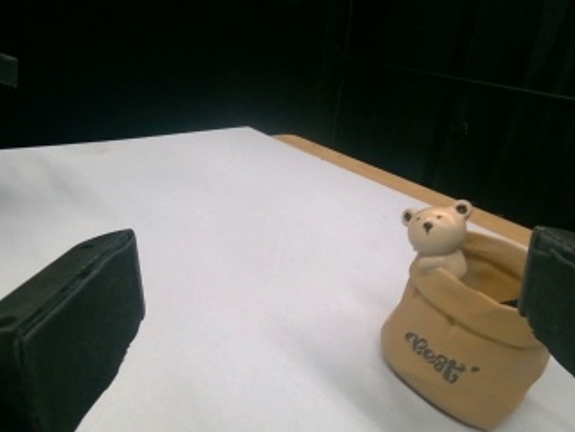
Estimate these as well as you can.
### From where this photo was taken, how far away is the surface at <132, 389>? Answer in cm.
20.3 cm or so.

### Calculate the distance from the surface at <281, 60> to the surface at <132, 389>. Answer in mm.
It's about 1151 mm.

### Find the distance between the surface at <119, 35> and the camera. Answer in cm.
I'd estimate 83.3 cm.

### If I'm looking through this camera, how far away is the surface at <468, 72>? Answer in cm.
I'd estimate 142.8 cm.

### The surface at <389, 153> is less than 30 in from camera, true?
No

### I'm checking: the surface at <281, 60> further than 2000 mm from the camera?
No

